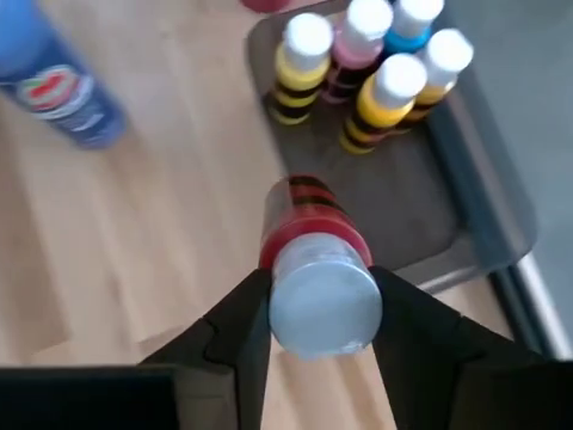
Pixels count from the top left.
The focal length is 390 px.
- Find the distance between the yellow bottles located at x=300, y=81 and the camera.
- 24.4cm
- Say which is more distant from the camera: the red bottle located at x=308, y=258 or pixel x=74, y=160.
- pixel x=74, y=160
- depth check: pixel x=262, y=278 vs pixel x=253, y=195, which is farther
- pixel x=253, y=195
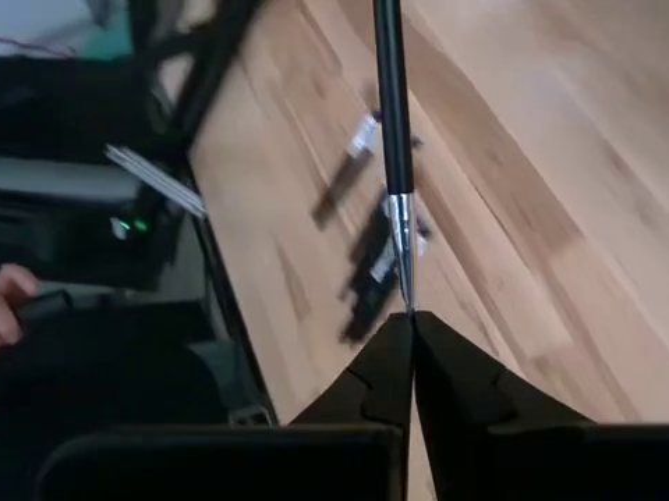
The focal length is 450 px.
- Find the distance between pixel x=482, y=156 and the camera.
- 32.7cm
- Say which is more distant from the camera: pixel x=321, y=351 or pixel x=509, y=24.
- pixel x=321, y=351
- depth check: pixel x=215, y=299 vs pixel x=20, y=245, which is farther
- pixel x=20, y=245
